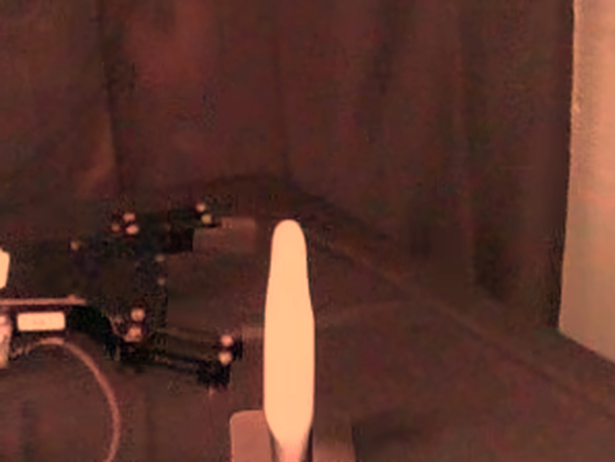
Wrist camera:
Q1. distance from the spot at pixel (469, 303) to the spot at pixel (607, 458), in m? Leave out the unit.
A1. 0.19

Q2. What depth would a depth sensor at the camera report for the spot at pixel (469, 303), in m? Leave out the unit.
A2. 0.64

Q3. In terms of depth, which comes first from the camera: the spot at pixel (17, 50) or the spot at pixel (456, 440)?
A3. spot at pixel (456, 440)

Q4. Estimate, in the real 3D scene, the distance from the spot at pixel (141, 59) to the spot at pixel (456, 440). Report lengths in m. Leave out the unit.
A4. 0.54

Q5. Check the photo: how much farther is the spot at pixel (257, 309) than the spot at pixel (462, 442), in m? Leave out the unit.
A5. 0.14

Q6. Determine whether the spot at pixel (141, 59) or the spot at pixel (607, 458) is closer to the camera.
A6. spot at pixel (607, 458)

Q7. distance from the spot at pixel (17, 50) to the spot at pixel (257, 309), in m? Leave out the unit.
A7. 0.38

